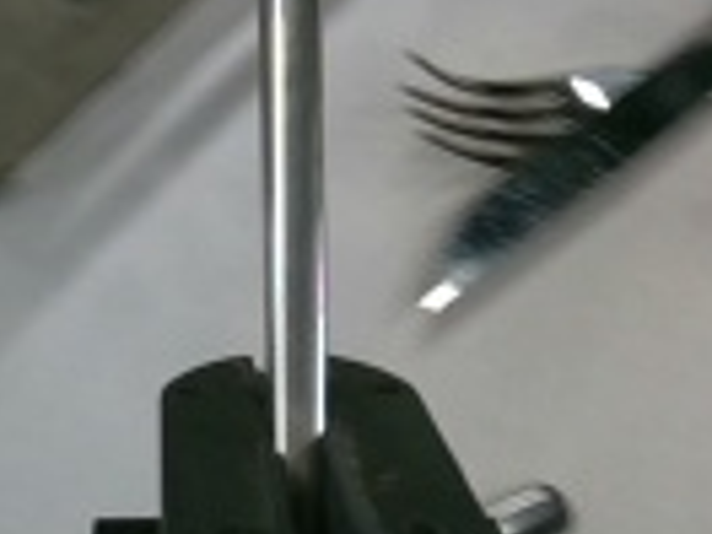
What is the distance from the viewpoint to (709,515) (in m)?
0.215

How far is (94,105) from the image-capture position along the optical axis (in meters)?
0.244

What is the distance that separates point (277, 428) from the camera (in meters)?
0.096

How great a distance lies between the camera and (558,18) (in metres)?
0.271

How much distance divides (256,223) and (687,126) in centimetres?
9.4

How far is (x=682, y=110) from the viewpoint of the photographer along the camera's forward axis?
253mm

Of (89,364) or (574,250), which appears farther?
(574,250)

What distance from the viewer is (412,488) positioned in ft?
0.281

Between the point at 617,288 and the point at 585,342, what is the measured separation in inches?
0.56

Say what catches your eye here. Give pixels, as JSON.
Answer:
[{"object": "chopstick", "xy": [283, 51]}]

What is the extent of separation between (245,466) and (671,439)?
5.84 inches

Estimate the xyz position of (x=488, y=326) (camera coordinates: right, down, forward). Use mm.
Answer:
(24, 12, 229)

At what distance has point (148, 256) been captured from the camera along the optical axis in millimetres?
227

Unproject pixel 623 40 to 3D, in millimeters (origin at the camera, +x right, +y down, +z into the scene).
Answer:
(56, -48, 270)

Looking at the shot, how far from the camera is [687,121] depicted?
26.0 centimetres

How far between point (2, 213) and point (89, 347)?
0.116 feet
